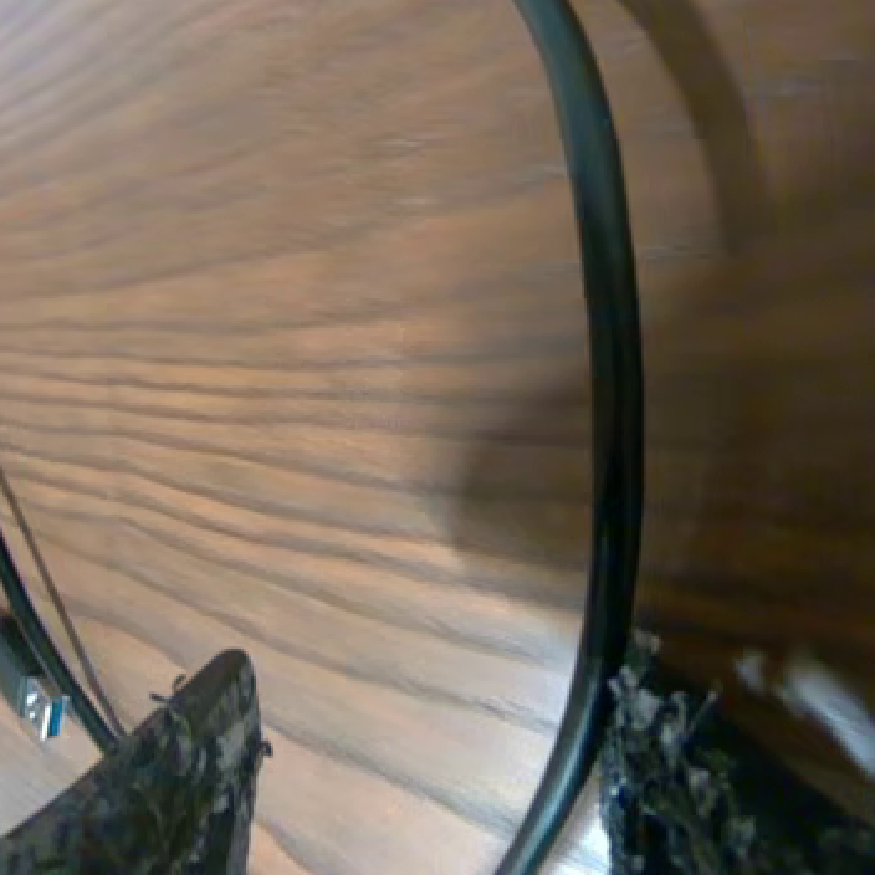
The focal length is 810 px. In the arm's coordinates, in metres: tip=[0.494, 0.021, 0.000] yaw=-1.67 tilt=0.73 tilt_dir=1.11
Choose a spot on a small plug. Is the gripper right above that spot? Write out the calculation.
Small plug: pixel (8, 659)
Where the gripper would land: (489, 672)
Error right in the image ≈ -0.164 m
Error up in the image ≈ -0.056 m
Image right, in the arm's axes = (cos(yaw), sin(yaw)) = (cos(-1.67), sin(-1.67)) = (-0.099, -0.995)
Image up, in the arm's axes = (-sin(yaw), cos(yaw)) = (0.995, -0.099)
Move = error right × image right + error up × image up = -0.164 × (-0.099, -0.995) + (-0.056) × (0.995, -0.099) = (-0.039, 0.169) m
New position = tip + move = (0.494, 0.021) + (-0.039, 0.169) = (0.455, 0.190) m
Distance to move = √((-0.039)² + 0.169²) = 0.173 m
Lined up (within 0.02 m)? 0.173 ≥ 0.02, so no
